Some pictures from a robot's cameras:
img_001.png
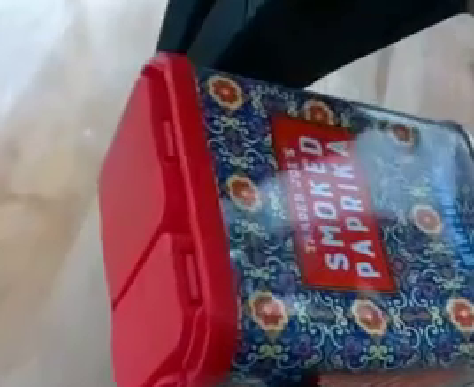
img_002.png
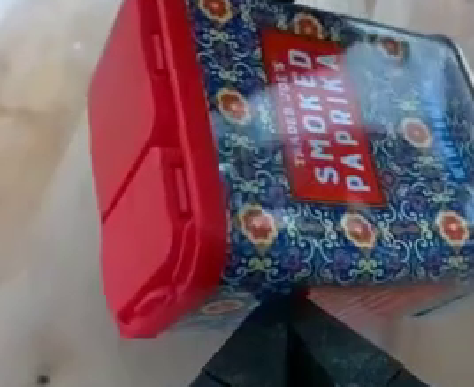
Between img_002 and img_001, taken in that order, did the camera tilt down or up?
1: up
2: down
1
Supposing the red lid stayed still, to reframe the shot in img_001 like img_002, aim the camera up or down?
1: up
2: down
2
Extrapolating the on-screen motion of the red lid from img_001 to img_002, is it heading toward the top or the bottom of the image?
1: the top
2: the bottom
1
